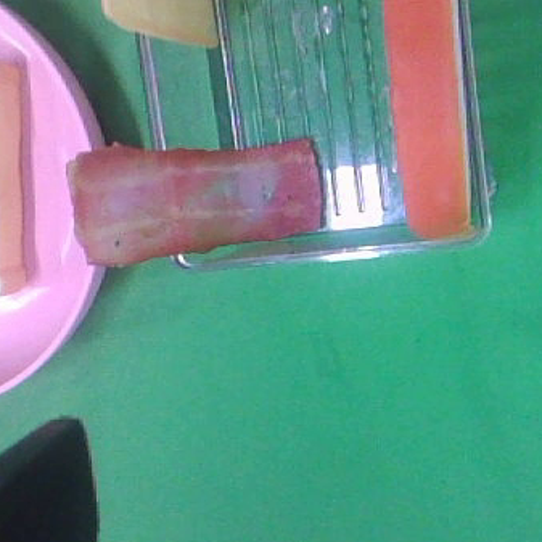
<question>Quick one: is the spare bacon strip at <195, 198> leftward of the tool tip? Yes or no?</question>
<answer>Yes.</answer>
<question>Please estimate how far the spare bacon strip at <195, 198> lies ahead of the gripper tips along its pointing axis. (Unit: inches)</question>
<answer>8.6 in.</answer>
